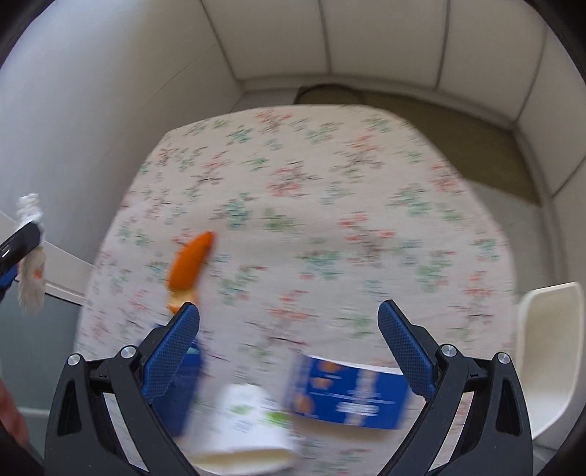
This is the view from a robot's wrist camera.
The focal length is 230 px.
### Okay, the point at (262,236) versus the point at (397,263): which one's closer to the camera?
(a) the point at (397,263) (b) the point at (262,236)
a

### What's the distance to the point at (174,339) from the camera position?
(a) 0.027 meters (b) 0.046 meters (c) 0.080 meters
c

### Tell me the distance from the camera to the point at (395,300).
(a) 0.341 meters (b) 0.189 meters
b

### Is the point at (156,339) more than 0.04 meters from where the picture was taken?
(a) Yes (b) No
a

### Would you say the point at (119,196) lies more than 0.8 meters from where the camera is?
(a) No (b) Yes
a

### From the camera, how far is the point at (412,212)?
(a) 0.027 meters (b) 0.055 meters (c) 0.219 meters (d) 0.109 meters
c

